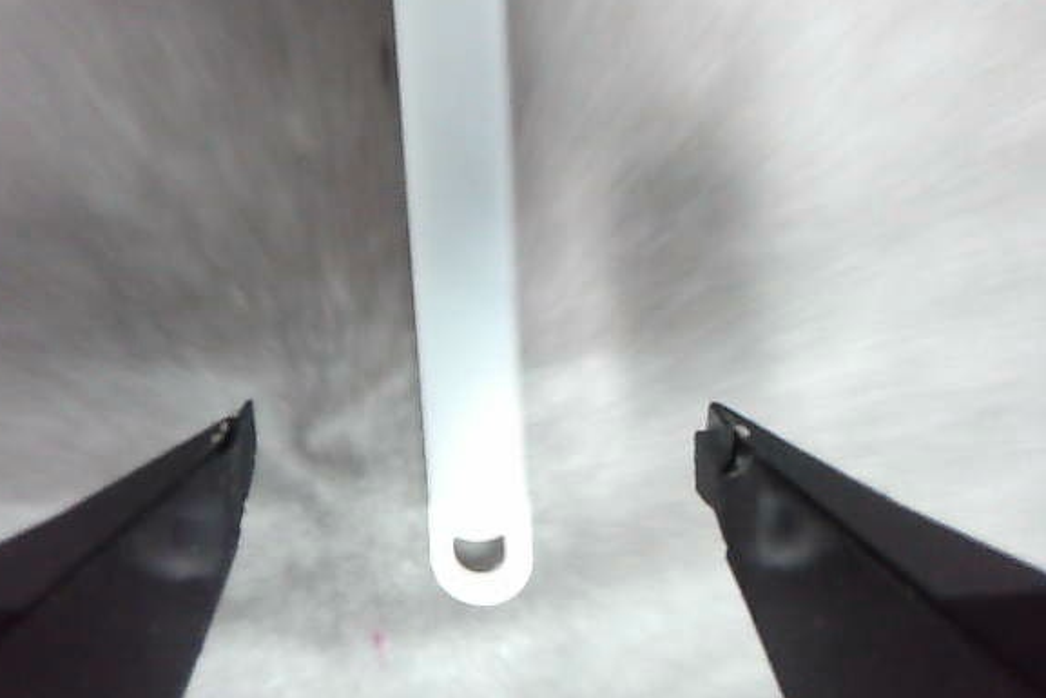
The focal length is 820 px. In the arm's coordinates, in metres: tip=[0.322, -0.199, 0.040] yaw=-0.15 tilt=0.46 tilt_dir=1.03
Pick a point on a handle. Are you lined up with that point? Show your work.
Handle: pixel (457, 194)
Spot straight below the gripper: (456, 416)
Offset right in the picture ≈ 0.000 m
Offset up in the picture ≈ 0.041 m
Picture right, in the arm's axes = (cos(yaw), sin(yaw)) = (cos(-0.15), sin(-0.15)) = (0.989, -0.149)
Picture up, in the arm's axes = (-sin(yaw), cos(yaw)) = (0.149, 0.989)
Move = offset right · picture right + offset up · picture up = 0.000 · (0.989, -0.149) + 0.041 · (0.149, 0.989) = (0.006, 0.041) m
New position = tip + move = (0.322, -0.199) + (0.006, 0.041) = (0.328, -0.158) m
Length of the move = √(0.006² + 0.041²) = 0.041 m
Lined up (within 0.02 m)? 0.041 ≥ 0.02, so no
